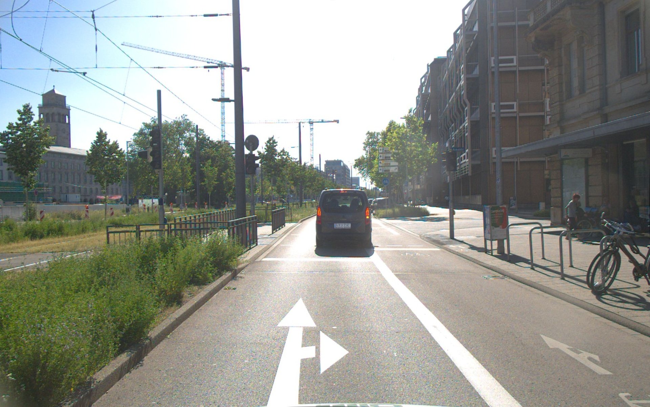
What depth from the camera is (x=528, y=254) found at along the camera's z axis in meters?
13.9

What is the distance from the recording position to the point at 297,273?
11.4m

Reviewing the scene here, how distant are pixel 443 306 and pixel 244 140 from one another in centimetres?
1122

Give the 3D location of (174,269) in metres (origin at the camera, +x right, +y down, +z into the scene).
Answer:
(-2.37, 1.01, 8.32)

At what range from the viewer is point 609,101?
20237 mm

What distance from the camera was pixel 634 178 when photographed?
78.0ft

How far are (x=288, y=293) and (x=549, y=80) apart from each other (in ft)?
64.3

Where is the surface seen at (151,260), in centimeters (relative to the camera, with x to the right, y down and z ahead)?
(-314, 100, 957)

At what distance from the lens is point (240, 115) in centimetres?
1761

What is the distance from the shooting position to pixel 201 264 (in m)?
9.99

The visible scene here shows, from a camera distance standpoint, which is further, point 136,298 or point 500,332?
point 500,332

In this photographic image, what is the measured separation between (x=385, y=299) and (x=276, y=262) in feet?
17.3

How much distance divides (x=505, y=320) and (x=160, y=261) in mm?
5134

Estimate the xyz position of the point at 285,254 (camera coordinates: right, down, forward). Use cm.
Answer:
(-123, 142, 1501)

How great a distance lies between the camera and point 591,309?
7710 millimetres

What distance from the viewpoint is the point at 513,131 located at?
52.1 metres

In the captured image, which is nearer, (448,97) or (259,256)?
(259,256)

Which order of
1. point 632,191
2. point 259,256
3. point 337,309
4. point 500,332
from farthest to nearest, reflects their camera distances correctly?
point 632,191
point 259,256
point 337,309
point 500,332

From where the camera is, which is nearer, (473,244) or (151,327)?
(151,327)

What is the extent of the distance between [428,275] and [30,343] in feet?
27.8

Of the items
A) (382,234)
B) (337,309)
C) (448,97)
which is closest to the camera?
(337,309)

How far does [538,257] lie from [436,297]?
5909 millimetres

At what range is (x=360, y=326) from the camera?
6810 millimetres
